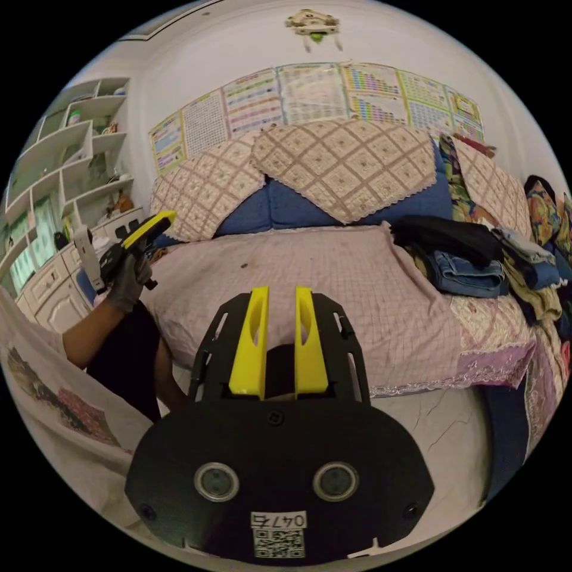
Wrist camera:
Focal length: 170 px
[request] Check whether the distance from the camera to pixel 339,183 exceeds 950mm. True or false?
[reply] false
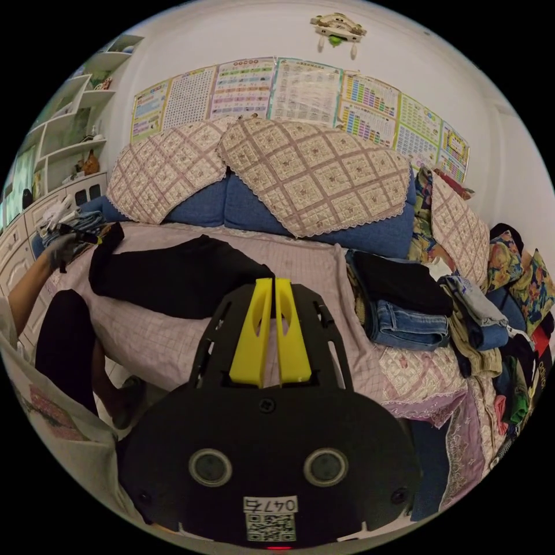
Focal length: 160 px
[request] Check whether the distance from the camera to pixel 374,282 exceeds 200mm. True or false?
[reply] true
